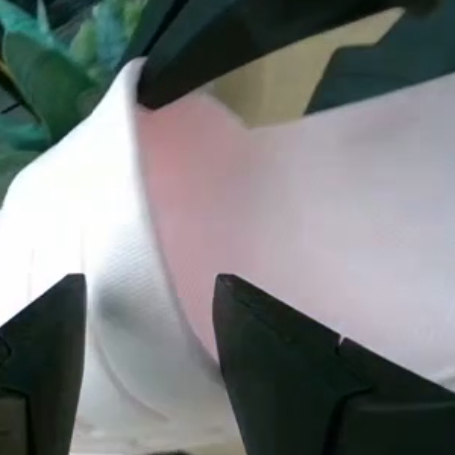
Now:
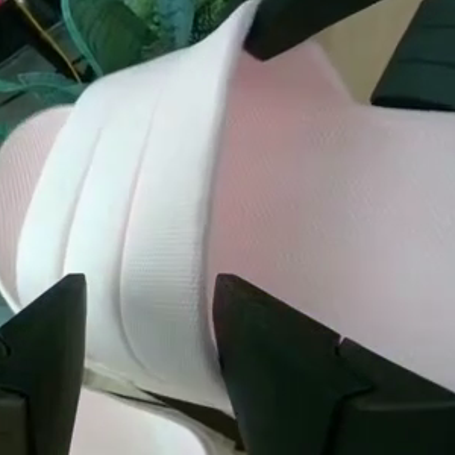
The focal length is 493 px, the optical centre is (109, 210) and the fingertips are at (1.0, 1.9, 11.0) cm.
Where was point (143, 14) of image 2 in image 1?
[84, 59]
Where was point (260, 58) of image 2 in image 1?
[151, 108]
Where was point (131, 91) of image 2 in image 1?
[59, 151]
